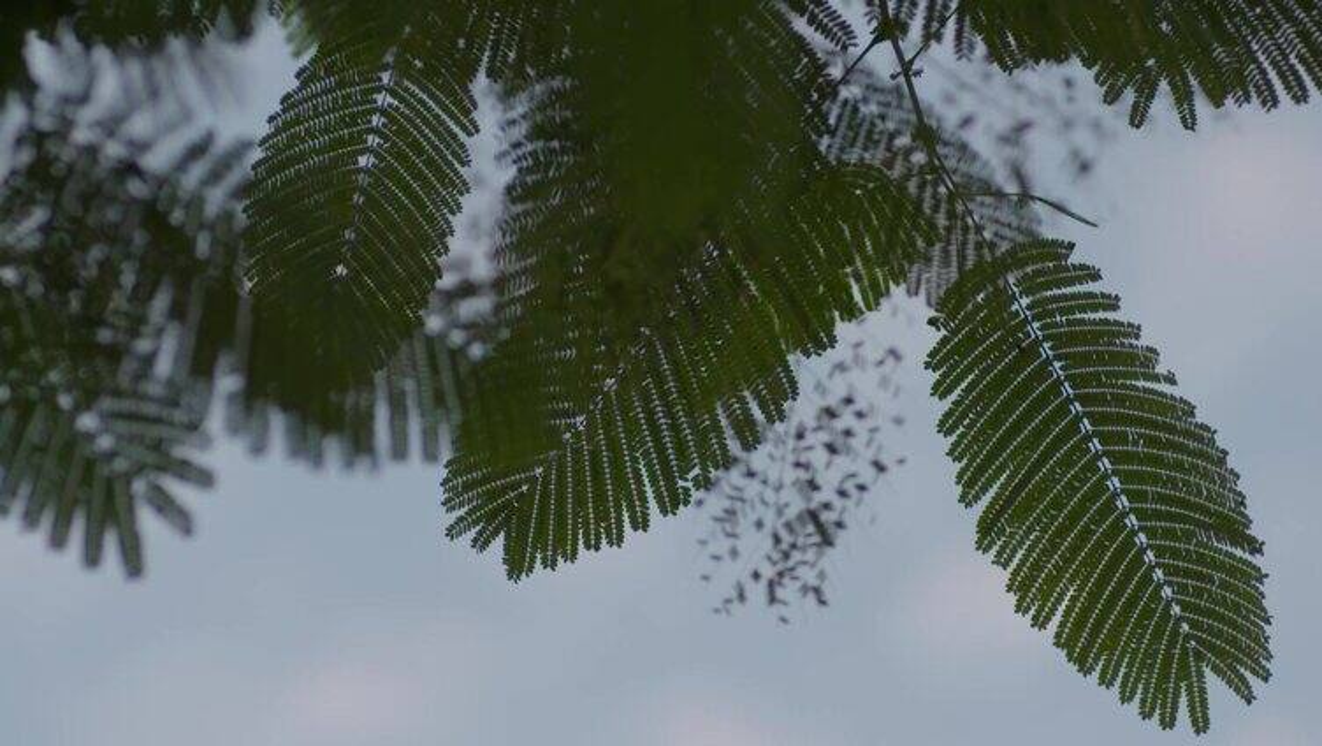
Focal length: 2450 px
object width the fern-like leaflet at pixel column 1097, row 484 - 0.14m
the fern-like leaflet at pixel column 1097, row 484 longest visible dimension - 0.27m
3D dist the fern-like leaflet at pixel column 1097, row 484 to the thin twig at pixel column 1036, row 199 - 0.16m
